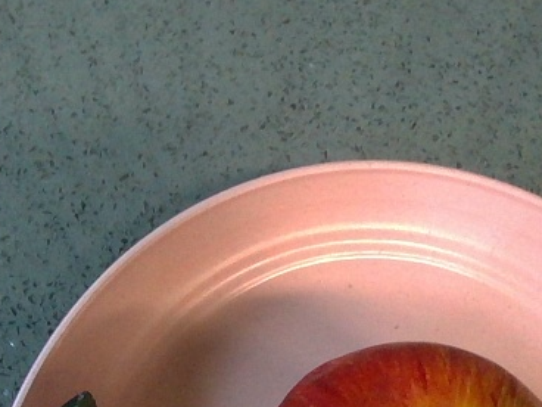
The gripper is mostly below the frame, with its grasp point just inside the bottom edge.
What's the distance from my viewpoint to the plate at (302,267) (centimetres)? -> ~18.4 cm
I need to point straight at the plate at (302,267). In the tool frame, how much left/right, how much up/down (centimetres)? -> left by 0.3 cm, down by 2.0 cm
